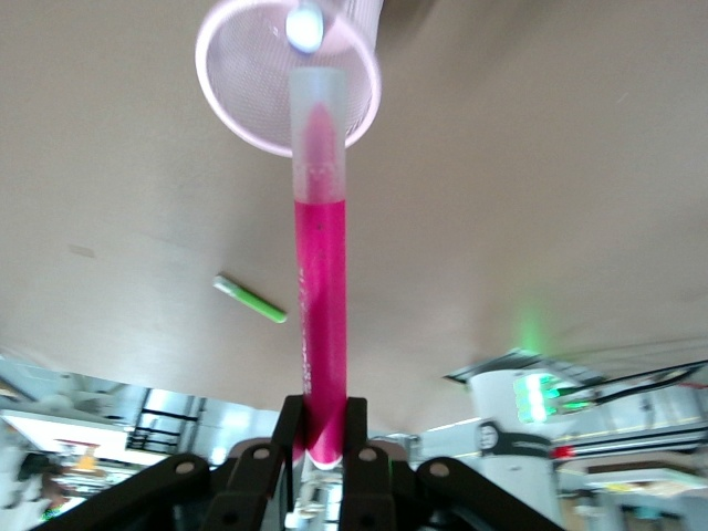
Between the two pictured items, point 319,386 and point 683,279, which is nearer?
point 319,386

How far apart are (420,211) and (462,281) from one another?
0.480 ft

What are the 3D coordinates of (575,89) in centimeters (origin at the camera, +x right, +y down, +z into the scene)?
(15.4, -12.6, 29.9)

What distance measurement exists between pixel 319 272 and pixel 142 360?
95.9 cm

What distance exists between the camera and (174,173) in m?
0.412

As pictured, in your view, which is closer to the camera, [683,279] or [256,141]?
[256,141]

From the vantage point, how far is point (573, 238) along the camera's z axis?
44.0cm

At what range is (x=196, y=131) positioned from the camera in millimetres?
364

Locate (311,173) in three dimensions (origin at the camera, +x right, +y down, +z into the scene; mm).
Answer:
(-12, -25, 114)

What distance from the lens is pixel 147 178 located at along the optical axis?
16.63 inches

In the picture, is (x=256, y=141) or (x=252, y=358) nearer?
(x=256, y=141)

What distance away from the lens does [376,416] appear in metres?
1.175

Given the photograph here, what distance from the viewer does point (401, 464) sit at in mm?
120

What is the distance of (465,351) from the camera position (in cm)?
72.3

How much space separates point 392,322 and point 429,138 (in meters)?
0.357

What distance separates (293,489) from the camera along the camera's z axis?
0.429 feet

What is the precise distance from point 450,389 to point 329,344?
83.9cm
